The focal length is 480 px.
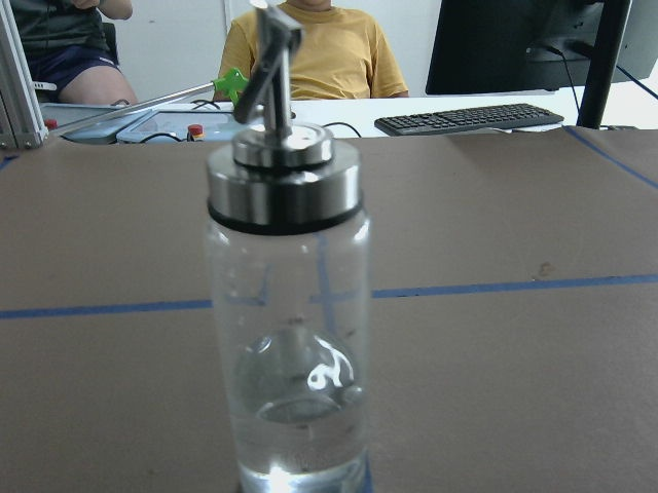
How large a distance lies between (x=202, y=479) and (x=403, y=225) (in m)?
0.31

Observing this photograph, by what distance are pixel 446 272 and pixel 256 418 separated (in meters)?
0.25

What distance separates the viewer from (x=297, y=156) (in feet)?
0.47

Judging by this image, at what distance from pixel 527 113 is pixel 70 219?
104.4cm

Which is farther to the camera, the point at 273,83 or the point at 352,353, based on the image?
the point at 352,353

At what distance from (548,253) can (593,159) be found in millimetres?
293

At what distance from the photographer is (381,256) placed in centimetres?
42.2

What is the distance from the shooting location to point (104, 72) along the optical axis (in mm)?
1451

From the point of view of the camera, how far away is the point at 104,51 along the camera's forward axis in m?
1.56

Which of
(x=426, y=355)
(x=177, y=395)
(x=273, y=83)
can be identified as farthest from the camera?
(x=426, y=355)

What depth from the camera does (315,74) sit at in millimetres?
1422

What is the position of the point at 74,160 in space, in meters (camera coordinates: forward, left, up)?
(0.630, 0.339, 0.112)

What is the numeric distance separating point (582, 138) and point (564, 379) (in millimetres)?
536

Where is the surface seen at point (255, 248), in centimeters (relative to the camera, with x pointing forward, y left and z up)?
(14.9, 2.3, -0.1)

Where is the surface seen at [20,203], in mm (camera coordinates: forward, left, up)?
(511, 335, 44)

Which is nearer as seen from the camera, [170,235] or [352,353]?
[352,353]

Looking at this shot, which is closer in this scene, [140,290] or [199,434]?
[199,434]

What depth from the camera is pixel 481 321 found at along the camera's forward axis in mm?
343

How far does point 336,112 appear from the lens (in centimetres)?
121.7

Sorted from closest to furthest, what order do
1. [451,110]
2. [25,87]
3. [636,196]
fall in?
1. [636,196]
2. [25,87]
3. [451,110]

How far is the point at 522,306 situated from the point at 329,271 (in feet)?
0.82

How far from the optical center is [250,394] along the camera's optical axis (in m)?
0.18

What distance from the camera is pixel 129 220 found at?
1.574 feet
